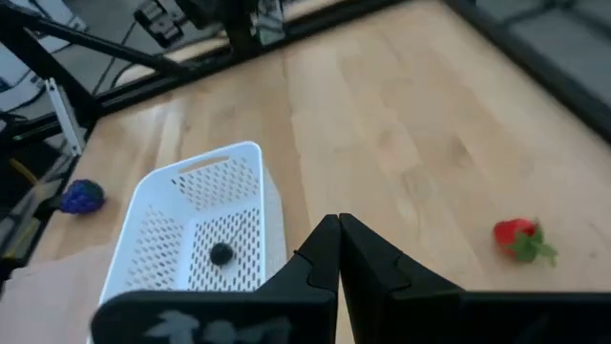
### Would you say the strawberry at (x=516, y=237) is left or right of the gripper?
Confirmed: right.

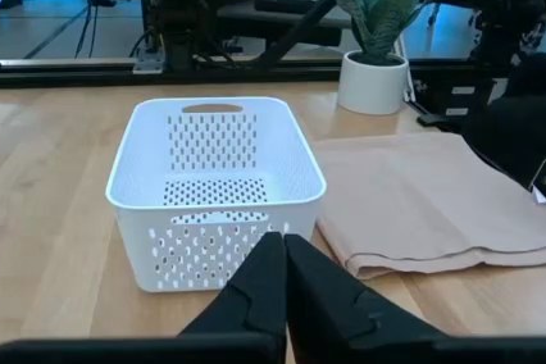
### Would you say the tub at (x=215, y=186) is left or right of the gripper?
Confirmed: left.

